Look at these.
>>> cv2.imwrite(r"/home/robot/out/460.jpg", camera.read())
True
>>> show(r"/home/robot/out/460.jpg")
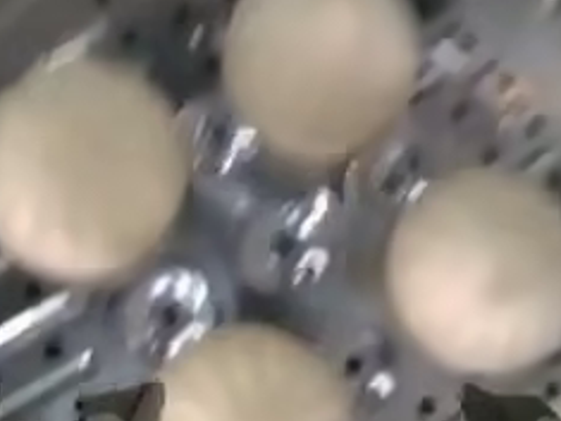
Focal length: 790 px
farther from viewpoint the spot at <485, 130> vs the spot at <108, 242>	spot at <485, 130>
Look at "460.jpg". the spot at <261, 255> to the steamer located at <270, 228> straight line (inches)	0.4
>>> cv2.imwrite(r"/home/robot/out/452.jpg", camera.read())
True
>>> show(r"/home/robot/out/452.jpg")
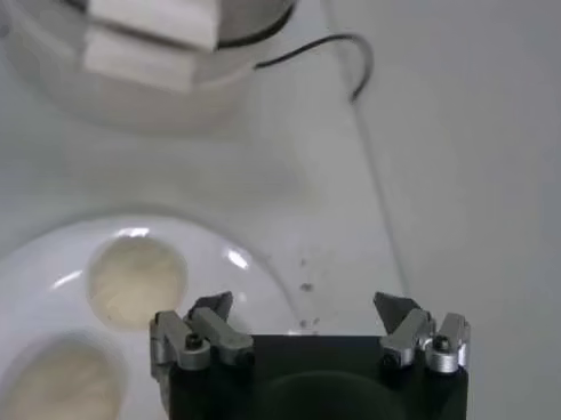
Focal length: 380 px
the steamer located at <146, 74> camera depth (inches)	11.9
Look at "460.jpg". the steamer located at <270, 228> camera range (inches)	12.1
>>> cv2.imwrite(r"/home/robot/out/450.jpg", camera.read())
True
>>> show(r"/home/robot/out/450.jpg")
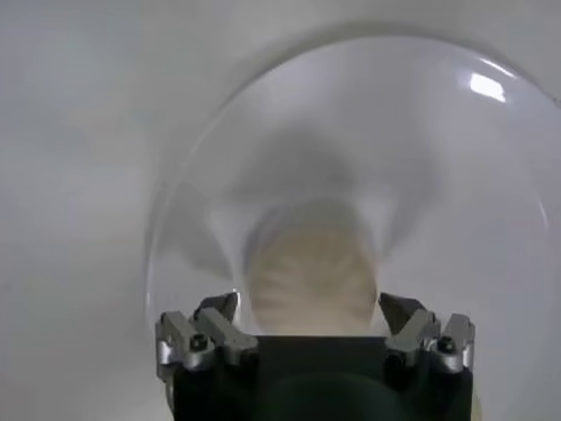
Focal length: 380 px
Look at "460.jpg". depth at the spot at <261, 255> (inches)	12.0
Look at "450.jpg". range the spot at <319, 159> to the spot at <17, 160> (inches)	7.5
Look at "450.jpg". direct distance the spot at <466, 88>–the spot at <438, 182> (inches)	2.6
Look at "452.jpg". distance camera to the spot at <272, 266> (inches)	16.7
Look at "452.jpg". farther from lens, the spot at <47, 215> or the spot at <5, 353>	spot at <47, 215>
